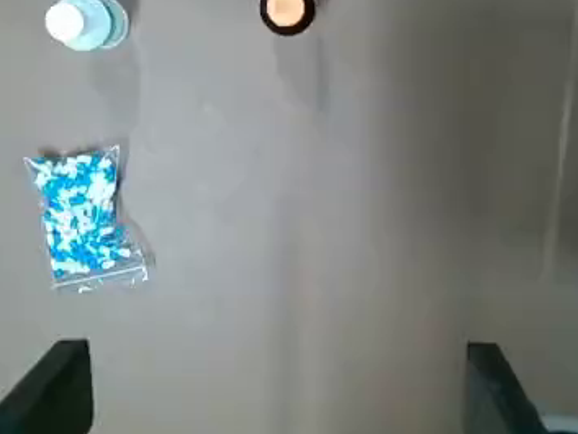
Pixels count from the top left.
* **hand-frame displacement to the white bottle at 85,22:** left by 175mm, then up by 104mm, then forward by 347mm
